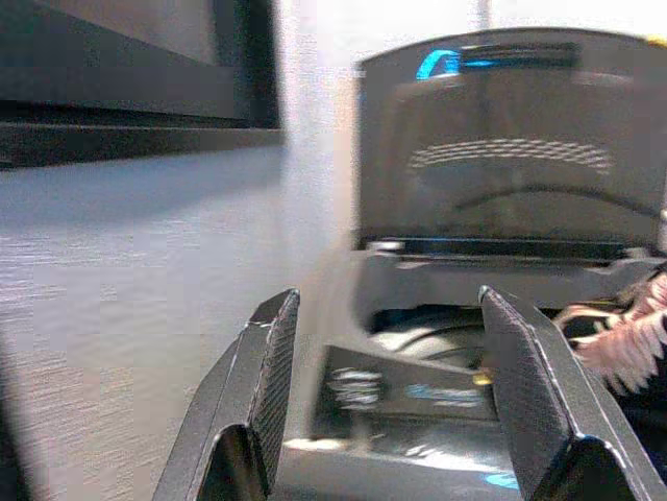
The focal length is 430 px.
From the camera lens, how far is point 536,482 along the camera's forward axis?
0.248ft

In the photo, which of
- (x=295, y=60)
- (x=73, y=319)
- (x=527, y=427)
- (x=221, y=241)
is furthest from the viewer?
(x=295, y=60)

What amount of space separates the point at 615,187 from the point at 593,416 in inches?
24.56

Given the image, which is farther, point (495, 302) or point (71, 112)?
point (71, 112)

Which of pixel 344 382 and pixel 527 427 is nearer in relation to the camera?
pixel 527 427

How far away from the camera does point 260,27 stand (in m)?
0.66

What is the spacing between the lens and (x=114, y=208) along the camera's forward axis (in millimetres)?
326

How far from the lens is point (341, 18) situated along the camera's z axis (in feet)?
2.27

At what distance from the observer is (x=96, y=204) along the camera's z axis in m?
0.31

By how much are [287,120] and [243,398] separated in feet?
2.35

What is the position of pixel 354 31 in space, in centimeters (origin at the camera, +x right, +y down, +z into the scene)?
(3.0, -35.7, 69.3)

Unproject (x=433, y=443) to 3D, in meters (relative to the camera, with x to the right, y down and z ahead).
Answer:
(0.063, 0.126, 0.273)

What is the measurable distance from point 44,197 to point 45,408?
5.14 inches

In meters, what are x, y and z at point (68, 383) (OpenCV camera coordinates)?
(-0.178, 0.089, 0.277)

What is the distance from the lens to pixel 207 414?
0.07m

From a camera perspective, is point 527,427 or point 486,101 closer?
point 527,427

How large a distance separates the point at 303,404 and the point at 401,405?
72 millimetres

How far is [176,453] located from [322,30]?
2.451ft

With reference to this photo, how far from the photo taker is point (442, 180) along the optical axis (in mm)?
599

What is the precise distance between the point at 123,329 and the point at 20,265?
0.10 metres

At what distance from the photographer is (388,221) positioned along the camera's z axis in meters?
0.61

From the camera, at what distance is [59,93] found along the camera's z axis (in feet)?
0.99

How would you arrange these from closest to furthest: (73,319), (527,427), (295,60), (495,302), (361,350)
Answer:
(527,427) → (495,302) → (73,319) → (361,350) → (295,60)
